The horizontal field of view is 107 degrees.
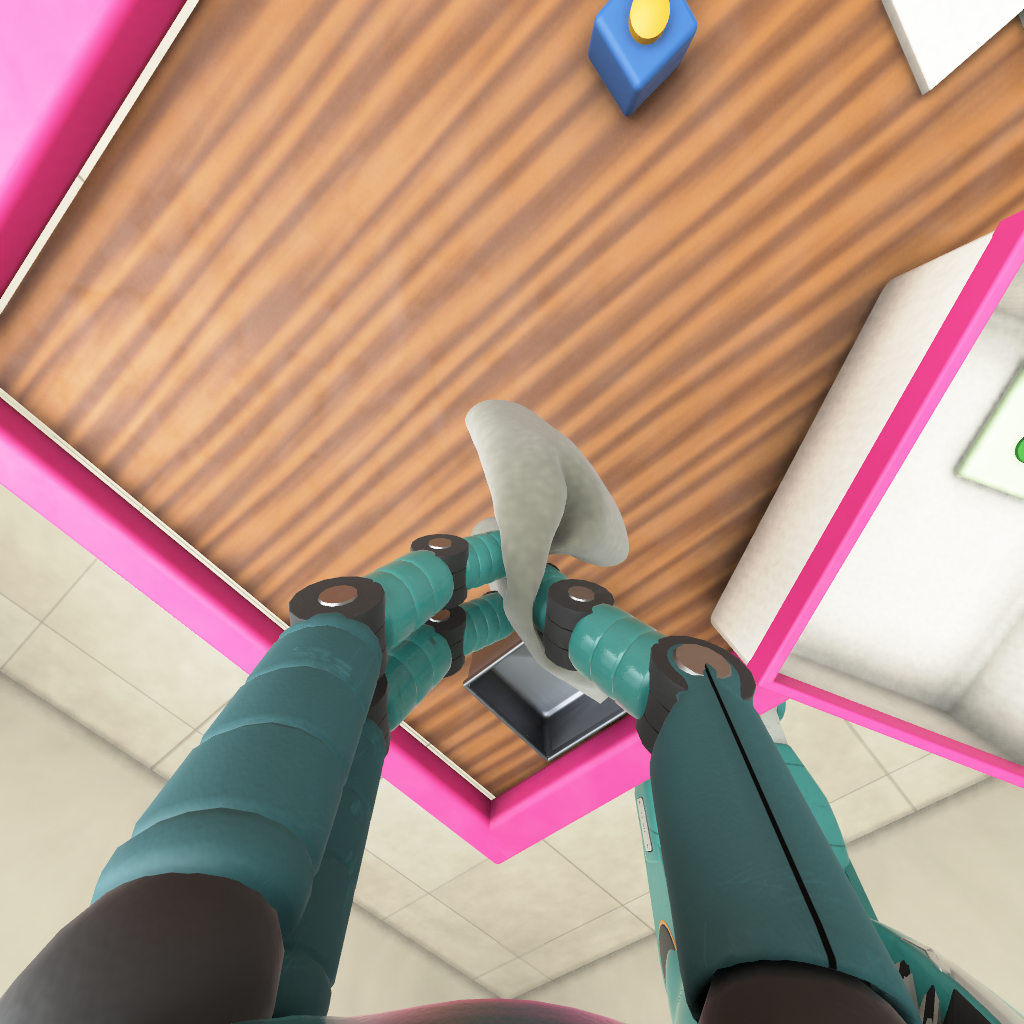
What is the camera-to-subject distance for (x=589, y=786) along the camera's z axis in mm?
393

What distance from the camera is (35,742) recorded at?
125.4cm

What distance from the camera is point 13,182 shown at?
9.52 inches

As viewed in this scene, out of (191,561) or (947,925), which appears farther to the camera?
(947,925)

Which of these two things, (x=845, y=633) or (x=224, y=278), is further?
(x=845, y=633)

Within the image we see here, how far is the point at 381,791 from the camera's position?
4.738ft

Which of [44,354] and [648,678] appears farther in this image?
[44,354]

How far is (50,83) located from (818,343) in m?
0.534

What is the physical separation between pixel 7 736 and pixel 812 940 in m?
2.161

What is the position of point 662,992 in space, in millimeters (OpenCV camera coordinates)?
(618, 1972, 1534)

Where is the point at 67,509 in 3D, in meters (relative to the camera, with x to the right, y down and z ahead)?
(-0.365, -0.002, 0.307)

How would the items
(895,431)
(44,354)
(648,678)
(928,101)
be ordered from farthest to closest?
(44,354) → (928,101) → (895,431) → (648,678)

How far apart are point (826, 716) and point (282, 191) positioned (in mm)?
1884

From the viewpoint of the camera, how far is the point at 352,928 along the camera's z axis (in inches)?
62.58

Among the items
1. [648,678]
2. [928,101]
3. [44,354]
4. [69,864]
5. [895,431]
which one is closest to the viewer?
[648,678]

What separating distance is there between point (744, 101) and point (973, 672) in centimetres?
47.7

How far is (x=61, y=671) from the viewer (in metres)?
1.291

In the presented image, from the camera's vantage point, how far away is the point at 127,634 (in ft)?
4.070

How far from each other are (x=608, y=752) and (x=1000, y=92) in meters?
0.581

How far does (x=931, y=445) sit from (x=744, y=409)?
0.140 meters

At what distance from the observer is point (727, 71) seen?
0.242 meters

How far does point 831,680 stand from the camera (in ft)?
0.985

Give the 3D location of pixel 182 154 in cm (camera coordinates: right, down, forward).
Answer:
(-22.9, -24.9, 26.0)
